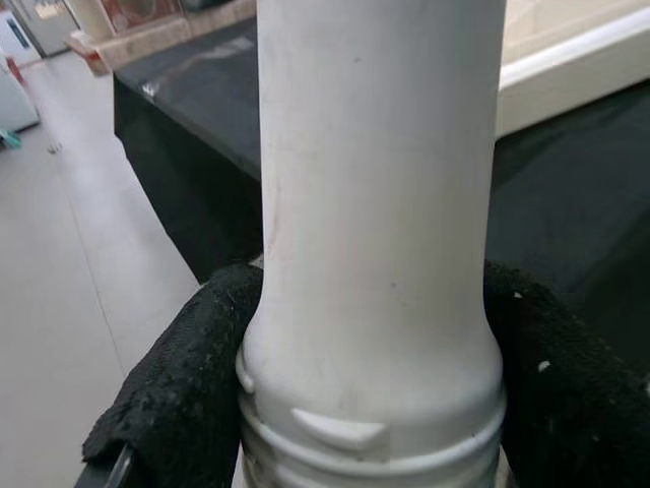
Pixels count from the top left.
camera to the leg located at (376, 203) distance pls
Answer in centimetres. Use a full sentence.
Looking through the camera, the leg located at (376, 203) is about 5.6 centimetres away.
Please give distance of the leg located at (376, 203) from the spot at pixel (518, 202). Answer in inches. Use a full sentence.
The 3D distance between the leg located at (376, 203) and the spot at pixel (518, 202) comes to 7.6 inches.
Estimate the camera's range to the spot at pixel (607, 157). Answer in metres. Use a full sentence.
The spot at pixel (607, 157) lies at roughly 0.231 metres from the camera.
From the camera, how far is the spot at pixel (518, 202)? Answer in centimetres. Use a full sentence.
The camera is separated from the spot at pixel (518, 202) by 22.3 centimetres.
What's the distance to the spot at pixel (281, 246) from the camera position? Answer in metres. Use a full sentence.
Measured from the camera, the spot at pixel (281, 246) is 0.063 metres away.
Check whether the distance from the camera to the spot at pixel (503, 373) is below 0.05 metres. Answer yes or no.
no
